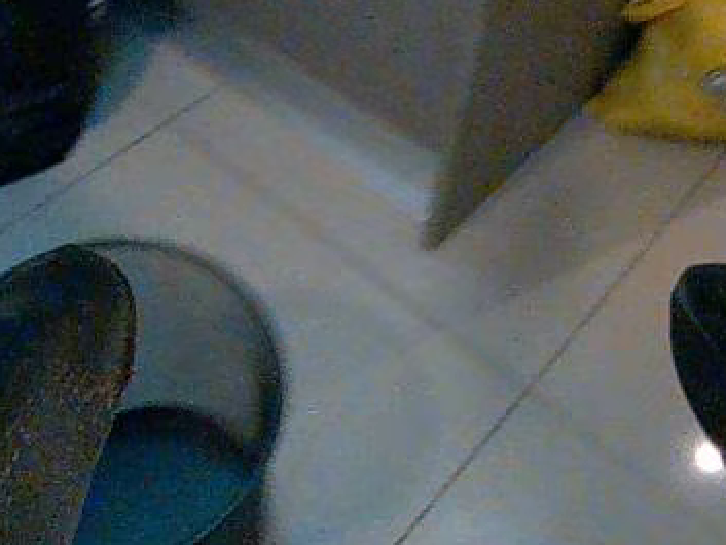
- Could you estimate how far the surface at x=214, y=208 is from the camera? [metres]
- 0.949 m
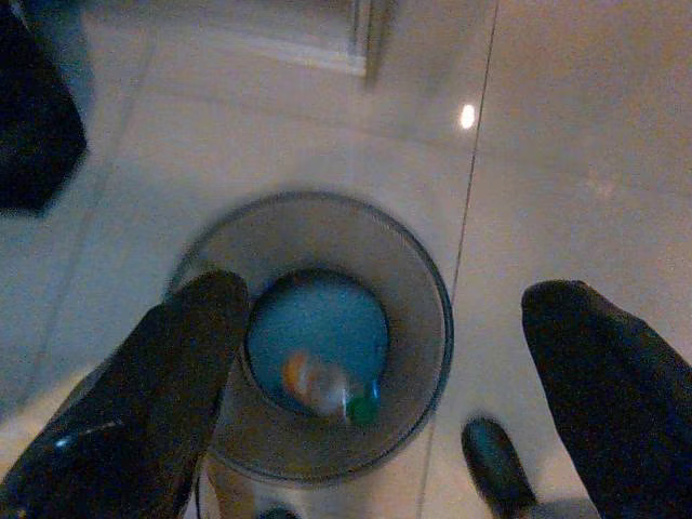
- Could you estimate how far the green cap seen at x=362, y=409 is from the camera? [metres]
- 0.557 m
